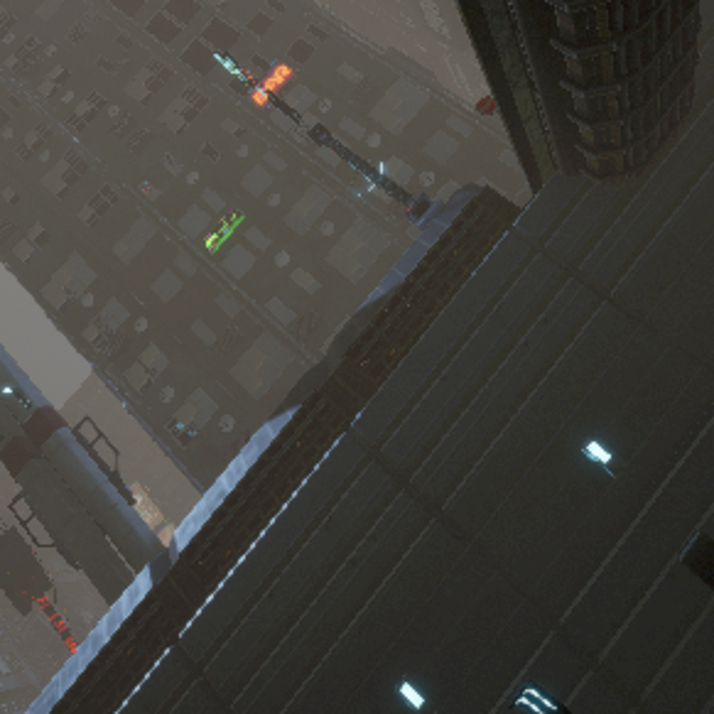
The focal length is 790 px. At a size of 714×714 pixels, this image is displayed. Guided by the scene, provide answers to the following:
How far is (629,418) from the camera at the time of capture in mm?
16684

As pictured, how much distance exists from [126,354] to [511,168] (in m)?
17.4

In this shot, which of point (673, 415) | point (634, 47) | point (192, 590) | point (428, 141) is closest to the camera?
point (634, 47)

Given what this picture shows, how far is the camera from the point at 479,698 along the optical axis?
16871mm

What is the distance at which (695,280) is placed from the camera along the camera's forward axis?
54.6 ft

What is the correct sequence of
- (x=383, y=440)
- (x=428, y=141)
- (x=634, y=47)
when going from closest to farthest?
(x=634, y=47), (x=383, y=440), (x=428, y=141)

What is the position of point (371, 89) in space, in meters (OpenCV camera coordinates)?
(0.67, -11.77, 32.99)

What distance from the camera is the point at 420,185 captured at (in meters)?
30.0

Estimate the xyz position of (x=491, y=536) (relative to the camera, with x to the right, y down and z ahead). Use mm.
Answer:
(2917, 3631, 17295)

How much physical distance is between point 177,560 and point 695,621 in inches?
453

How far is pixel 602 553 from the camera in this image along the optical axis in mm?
16661

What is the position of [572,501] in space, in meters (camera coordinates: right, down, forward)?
(4.56, 2.90, 16.83)

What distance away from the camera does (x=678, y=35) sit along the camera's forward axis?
43.2ft

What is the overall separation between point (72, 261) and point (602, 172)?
2587cm

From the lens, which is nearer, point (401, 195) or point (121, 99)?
point (401, 195)

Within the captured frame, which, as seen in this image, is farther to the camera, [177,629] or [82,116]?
[82,116]

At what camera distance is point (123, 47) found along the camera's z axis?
128 ft

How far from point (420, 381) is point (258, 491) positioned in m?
4.89

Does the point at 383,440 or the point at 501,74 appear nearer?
the point at 501,74

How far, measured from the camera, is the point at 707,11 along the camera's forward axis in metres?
17.3

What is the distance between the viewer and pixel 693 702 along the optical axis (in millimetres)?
15295

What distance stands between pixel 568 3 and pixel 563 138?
5.38 metres

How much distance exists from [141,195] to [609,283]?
937 inches
